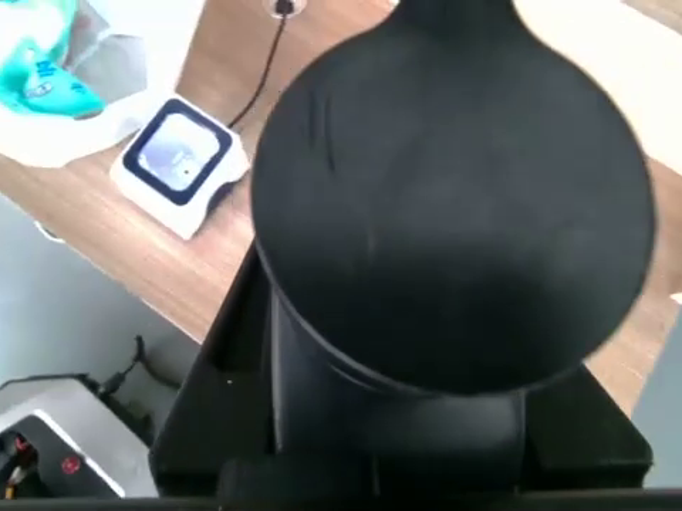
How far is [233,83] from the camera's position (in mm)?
556

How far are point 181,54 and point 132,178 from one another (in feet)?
0.53

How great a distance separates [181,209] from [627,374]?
0.52m

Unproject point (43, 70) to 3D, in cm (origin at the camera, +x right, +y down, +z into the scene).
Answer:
(-31.8, -19.8, 48.0)

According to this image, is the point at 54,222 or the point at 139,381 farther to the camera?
the point at 139,381

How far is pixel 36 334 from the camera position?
1.17 m

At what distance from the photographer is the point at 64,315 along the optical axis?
3.890 ft

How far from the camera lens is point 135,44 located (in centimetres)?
55.2

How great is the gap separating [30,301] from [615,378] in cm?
130.7

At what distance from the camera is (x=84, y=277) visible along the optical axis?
1204 millimetres

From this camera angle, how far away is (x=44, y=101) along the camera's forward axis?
0.48 metres

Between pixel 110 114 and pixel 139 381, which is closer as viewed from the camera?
pixel 110 114

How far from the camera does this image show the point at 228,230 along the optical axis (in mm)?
510

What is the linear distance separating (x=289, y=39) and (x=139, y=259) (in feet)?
1.06

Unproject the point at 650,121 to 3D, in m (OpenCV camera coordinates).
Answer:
(0.325, -0.142, 0.500)

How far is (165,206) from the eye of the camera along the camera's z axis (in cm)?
45.9

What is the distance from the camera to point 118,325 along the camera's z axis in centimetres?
118.5

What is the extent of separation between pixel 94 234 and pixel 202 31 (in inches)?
11.24

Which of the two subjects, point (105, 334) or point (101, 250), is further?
point (105, 334)

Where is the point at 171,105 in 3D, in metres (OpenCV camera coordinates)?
(-0.176, -0.155, 0.472)

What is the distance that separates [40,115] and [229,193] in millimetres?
211
